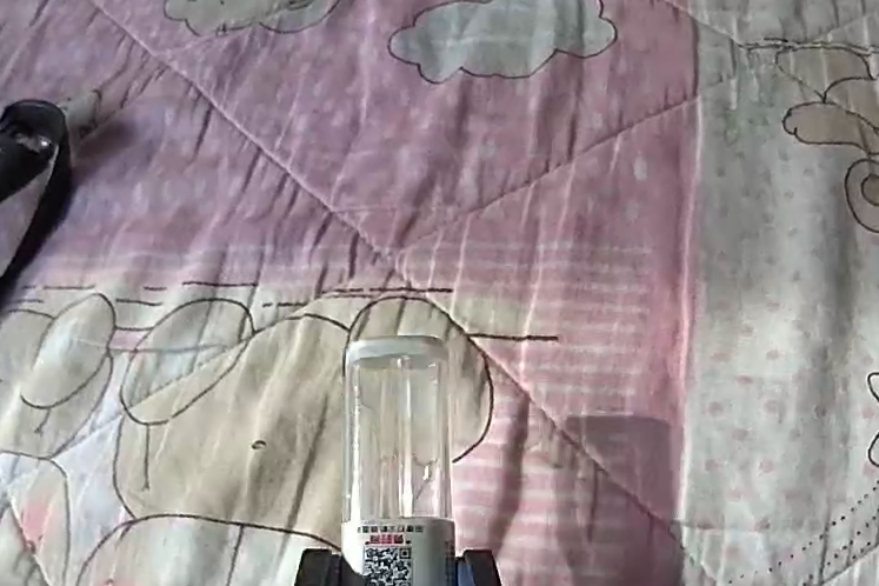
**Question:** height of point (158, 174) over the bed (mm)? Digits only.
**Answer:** 0

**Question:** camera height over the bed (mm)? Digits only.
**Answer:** 150

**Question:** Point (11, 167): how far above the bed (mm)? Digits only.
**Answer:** 19

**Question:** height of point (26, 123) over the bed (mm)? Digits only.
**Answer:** 19

